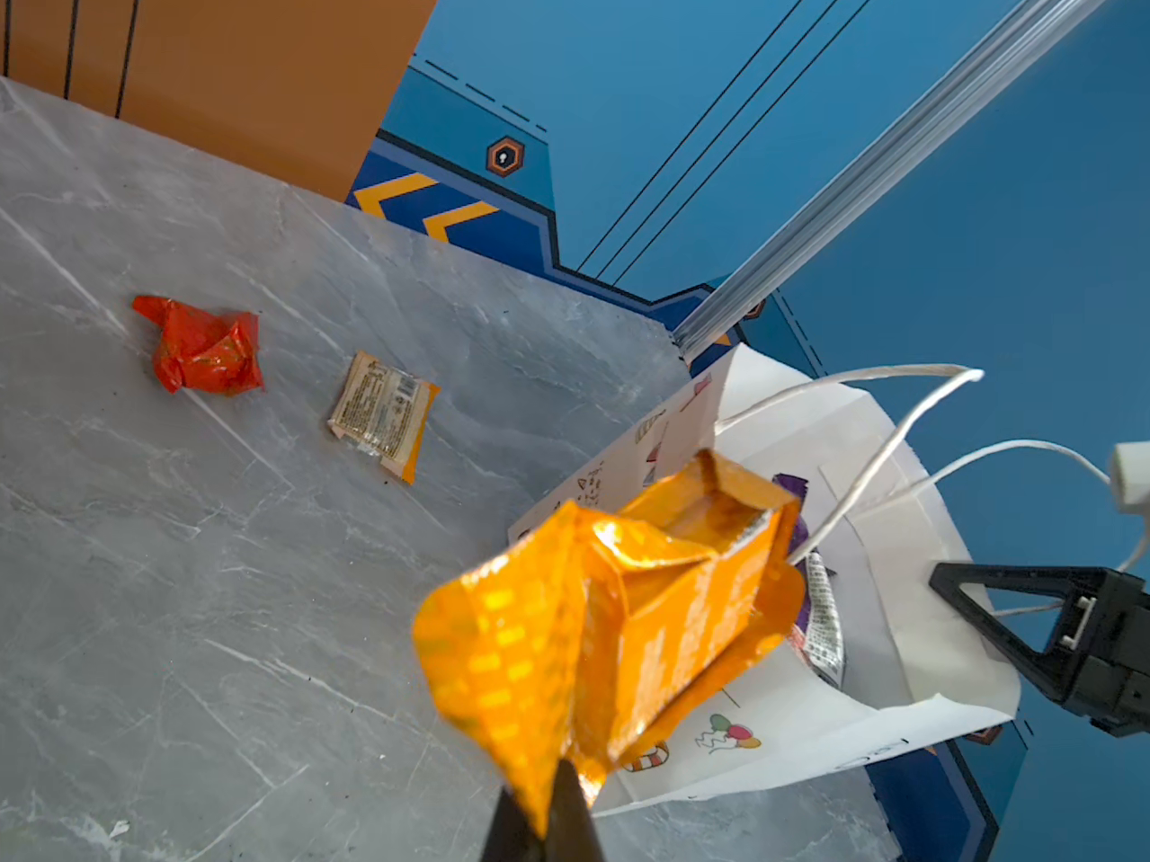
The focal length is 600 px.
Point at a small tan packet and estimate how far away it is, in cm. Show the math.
Position in the image: (380, 413)
Edges: (341, 396), (423, 434)
Size in pixels = sqrt((423 - 341)^2 + (434 - 396)^2) = 90 px
Actual size ≈ 7.2 cm
Distance from the camera = focal length * actual size / size in pixels = 600 * 7.2 / 90 = 48.0 cm
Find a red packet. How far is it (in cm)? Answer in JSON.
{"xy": [207, 351], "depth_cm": 41.1}
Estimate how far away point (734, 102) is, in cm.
69.2
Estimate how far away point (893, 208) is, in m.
0.805
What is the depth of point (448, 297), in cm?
66.1
